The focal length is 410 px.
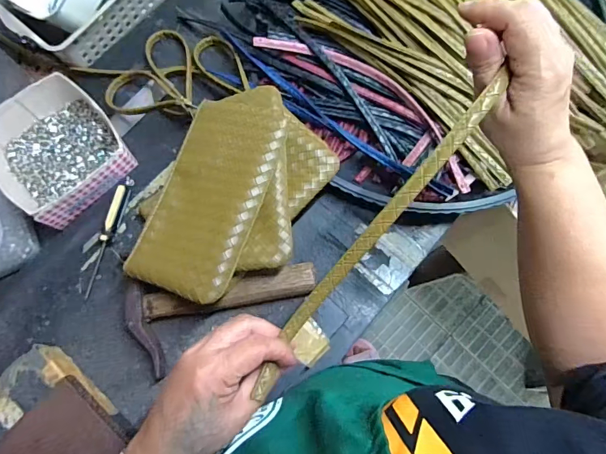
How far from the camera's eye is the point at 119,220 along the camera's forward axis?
468 mm

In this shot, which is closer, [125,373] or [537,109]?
[537,109]

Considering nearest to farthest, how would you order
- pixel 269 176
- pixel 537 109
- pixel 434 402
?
pixel 434 402, pixel 537 109, pixel 269 176

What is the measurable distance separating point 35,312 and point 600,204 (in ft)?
1.763

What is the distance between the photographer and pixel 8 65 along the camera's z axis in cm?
53.5

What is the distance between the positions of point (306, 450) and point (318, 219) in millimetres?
288

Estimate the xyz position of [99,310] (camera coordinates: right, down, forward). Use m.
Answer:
(-0.222, 0.091, 0.448)

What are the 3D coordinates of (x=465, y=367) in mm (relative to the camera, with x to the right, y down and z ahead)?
(461, 399, 1167)

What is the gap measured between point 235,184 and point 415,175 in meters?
0.202

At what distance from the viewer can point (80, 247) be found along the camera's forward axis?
0.472 m

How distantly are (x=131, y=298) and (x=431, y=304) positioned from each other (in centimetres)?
99.5

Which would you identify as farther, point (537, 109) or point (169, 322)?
point (169, 322)

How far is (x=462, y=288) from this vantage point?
4.009 feet

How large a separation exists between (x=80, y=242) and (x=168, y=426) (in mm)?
297

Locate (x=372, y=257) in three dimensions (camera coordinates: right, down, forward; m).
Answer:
(0.081, 0.036, 0.481)

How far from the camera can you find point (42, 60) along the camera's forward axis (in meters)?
0.572

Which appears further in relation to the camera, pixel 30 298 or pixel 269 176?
pixel 30 298

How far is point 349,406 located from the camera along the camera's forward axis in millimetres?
287

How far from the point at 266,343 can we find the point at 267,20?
0.430 metres

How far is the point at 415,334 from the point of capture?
1.207 metres

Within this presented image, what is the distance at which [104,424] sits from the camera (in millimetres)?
375

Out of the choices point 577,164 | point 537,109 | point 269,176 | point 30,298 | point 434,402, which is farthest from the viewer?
point 30,298

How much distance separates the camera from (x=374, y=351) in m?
1.179
